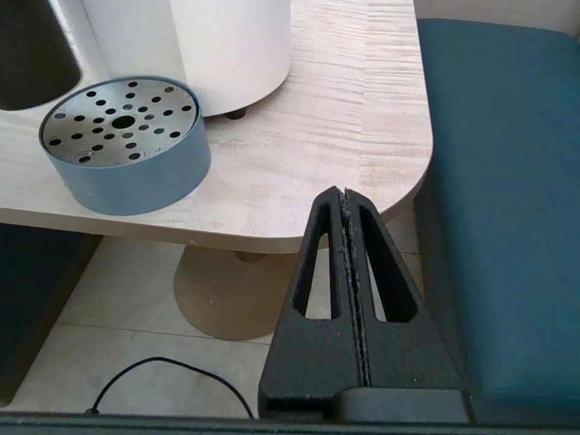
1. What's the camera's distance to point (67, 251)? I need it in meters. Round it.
0.98 meters
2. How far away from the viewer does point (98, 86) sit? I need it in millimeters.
339 millimeters
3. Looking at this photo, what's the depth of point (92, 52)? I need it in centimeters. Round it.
33 centimeters
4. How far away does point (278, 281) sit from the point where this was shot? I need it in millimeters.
1045 millimeters
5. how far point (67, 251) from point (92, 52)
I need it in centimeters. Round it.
79 centimeters
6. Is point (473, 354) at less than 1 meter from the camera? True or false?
true
